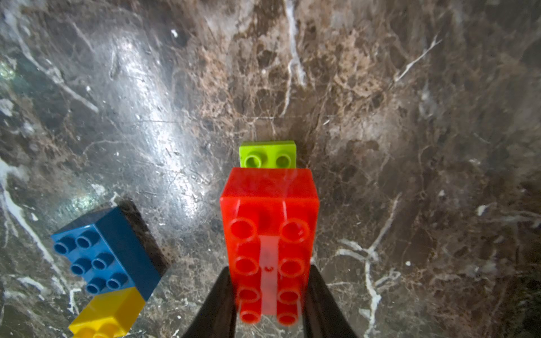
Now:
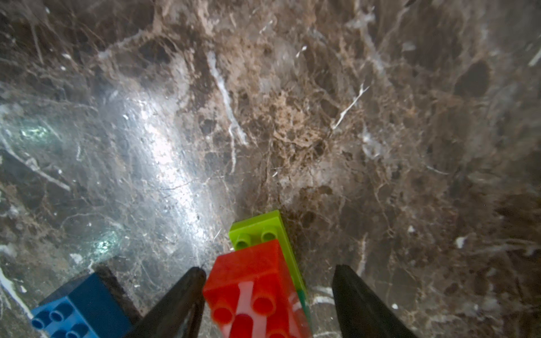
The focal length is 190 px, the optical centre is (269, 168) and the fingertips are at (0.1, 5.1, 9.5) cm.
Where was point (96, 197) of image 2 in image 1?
[128, 123]
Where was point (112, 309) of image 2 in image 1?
[133, 245]
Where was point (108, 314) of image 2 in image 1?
[131, 248]
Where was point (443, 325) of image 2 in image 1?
[444, 282]
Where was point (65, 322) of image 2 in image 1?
[90, 250]
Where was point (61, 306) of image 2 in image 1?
[87, 232]
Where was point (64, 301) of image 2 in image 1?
[90, 228]
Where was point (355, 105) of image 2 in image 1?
[424, 58]
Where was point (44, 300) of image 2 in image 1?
[60, 230]
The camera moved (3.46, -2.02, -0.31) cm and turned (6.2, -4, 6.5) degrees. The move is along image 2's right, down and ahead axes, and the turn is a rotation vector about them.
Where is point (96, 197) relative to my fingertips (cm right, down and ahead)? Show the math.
Same point in image 1: (128, 123)
Lens distortion: small
Corrected for the turn = (128, 123) rotated by (-6.2, 4, -6.5) degrees = (147, 160)
Disparity in x = 147 - 96 = 51 px
Pixels from centre = 147 - 269 = -122 px
Depth = (focal length × move right - pixels from centre × move ahead) / disparity = (190 × 3.46 - (-122) × (-0.31)) / 51 = (657.4 - 37.82) / 51 = 619.58 / 51 = 12.1 cm
Right of the camera ≈ -11.1 cm
Down from the camera ≈ 1.7 cm
Offset = (right, down, depth) - fingertips = (-11.1, 1.7, 12.1) - (0.1, 5.1, 9.5) = (-11.2, -3.4, 2.6) cm
Between the fingers? no
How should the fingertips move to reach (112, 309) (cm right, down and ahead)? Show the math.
Same point in image 1: (133, 245)
Lens distortion: small
Corrected for the turn = (133, 245) rotated by (-6.2, 4, -6.5) degrees = (156, 281)
Disparity in x = 156 - 112 = 44 px
Pixels from centre = 156 - 269 = -113 px
Depth = (focal length × move right - pixels from centre × move ahead) / disparity = (190 × 3.46 - (-113) × (-0.31)) / 44 = (657.4 - 35.03) / 44 = 622.37 / 44 = 14.1 cm
Right of the camera ≈ -11.7 cm
Down from the camera ≈ 9.8 cm
Offset = (right, down, depth) - fingertips = (-11.7, 9.8, 14.1) - (0.1, 5.1, 9.5) = (-11.8, 4.7, 4.6) cm
Between the fingers? no
